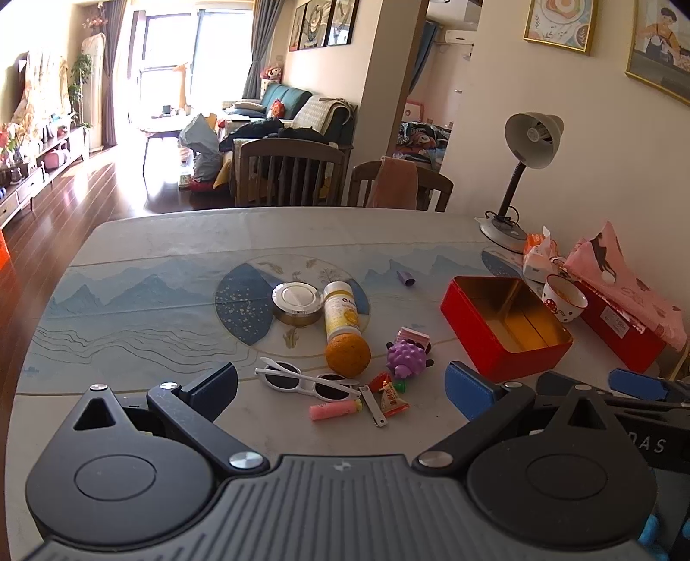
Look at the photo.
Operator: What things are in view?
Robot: Table, sunglasses, nail clipper, box, lamp, chairs, sofa, gripper
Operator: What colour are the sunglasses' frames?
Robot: The sunglasses' frames are white.
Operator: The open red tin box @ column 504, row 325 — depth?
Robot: 54.2 cm
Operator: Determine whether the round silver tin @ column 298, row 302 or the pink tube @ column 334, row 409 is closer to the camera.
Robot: The pink tube
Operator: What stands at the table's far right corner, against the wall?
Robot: A desk lamp
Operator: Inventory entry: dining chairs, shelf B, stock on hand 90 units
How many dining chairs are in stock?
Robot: There are 90 units in stock.
